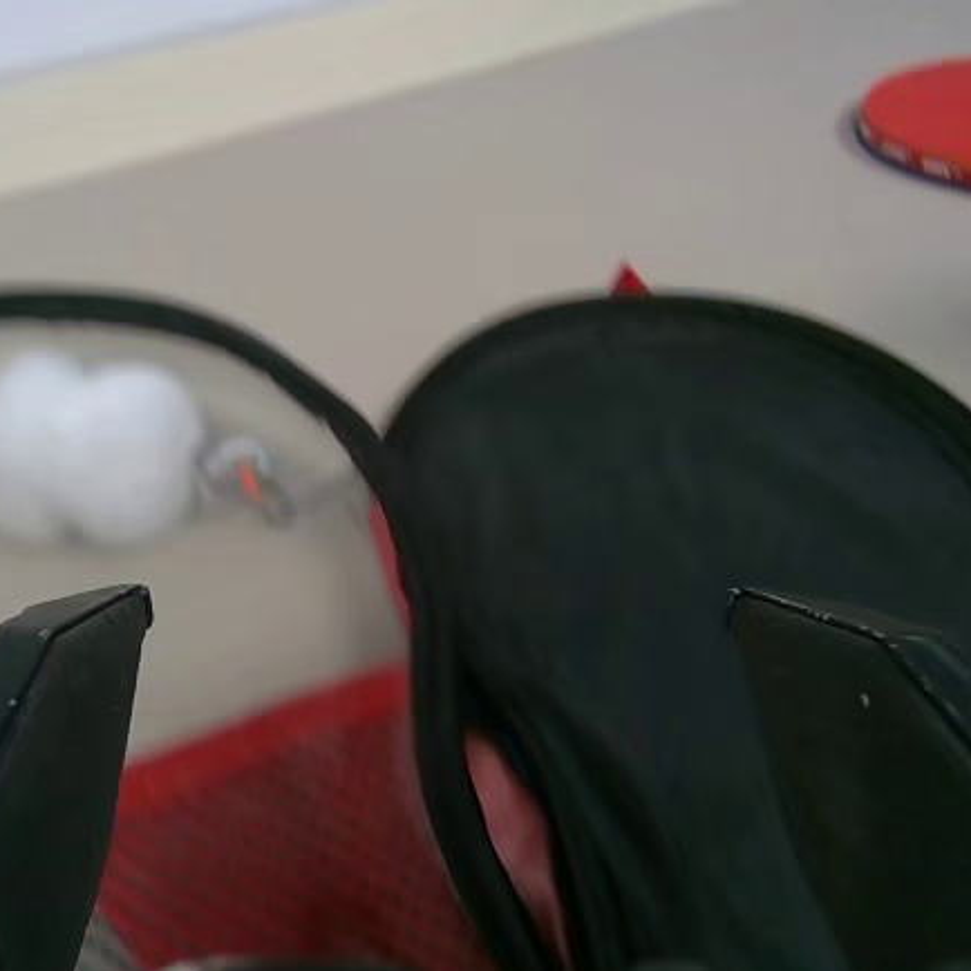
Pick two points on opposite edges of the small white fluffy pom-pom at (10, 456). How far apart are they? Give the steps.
Physical size ≈ 4.6 cm
Edges: (0, 532), (26, 352)
Size in the image = √((26 − 0)² + (532 − 352)²) = 182 px
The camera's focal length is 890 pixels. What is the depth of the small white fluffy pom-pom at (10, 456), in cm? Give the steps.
Distance = focal length × physical size / size in the image = 890 × 4.6 / 182 = 22.5 cm
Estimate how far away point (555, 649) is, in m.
0.197
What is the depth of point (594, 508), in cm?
23.0
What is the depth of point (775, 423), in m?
0.249
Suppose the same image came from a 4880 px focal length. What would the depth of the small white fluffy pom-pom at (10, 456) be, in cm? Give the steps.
Distance = focal length × physical size / size in the image = 4880 × 4.6 / 182 = 123.3 cm
